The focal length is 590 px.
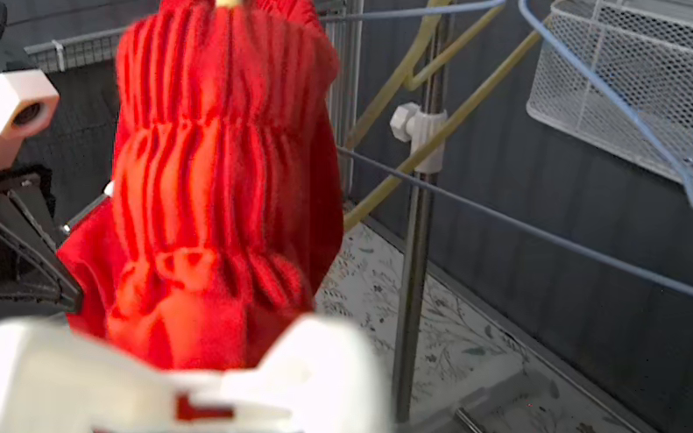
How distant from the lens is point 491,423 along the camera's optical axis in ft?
2.579

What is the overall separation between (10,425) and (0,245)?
294 millimetres

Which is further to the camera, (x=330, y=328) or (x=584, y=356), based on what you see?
(x=584, y=356)

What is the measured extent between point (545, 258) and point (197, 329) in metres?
0.844

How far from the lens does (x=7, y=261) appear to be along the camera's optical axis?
0.316 meters

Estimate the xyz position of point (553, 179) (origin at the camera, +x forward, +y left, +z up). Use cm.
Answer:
(83.4, -25.3, 4.9)

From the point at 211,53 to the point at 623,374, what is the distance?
0.857m

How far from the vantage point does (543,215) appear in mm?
863

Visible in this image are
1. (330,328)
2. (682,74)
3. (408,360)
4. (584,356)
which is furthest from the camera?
(584,356)

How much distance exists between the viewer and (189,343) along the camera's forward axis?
0.084 m

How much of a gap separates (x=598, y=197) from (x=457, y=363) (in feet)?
0.874

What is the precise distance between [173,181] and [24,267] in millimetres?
282

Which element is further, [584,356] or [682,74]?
[584,356]

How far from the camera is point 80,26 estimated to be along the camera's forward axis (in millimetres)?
736

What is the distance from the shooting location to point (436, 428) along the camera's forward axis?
0.740 m

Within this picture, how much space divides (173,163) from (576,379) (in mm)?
869

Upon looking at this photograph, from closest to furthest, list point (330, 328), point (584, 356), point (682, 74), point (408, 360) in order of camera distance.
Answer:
point (330, 328)
point (682, 74)
point (408, 360)
point (584, 356)

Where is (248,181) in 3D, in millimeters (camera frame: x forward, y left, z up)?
(93, 16, 5)

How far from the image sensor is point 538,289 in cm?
90.9

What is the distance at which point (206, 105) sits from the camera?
93 mm

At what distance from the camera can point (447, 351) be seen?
0.876 metres

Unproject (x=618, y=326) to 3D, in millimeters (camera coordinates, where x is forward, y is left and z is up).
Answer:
(830, -320, -122)

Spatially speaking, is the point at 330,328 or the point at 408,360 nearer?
the point at 330,328
